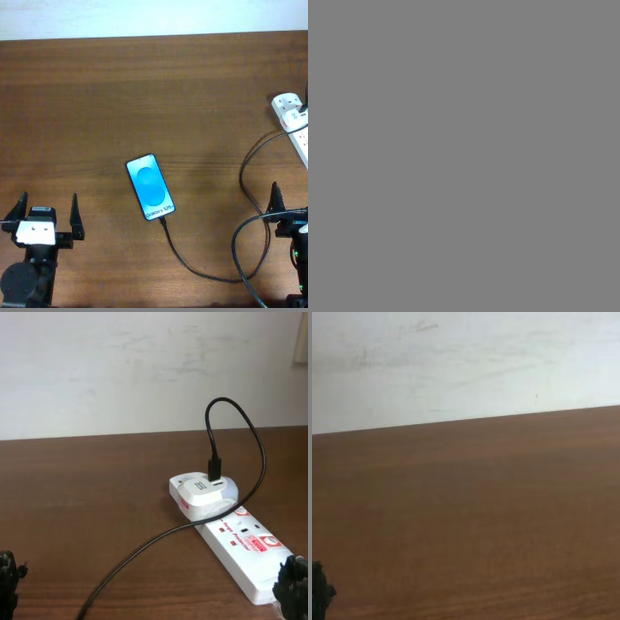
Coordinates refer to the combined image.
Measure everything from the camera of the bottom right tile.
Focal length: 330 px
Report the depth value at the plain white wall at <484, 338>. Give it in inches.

21.7

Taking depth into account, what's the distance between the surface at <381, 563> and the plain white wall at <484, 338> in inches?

15.5

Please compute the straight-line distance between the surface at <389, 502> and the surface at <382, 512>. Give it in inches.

0.8

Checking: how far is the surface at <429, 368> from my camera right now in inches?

22.7

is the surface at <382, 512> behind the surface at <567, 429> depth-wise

No.

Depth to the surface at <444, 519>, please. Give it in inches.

15.3

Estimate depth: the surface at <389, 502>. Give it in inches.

16.9

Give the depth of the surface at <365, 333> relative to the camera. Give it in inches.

21.5

